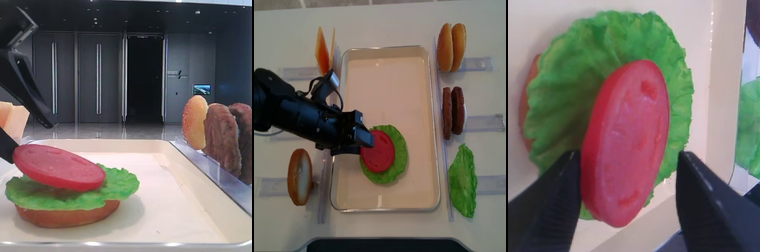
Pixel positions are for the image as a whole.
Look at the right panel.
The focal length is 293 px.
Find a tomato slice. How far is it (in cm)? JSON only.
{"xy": [626, 140], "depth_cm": 12.3}
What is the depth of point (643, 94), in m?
0.13
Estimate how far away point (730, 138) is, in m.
0.26
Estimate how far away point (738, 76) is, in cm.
24.1
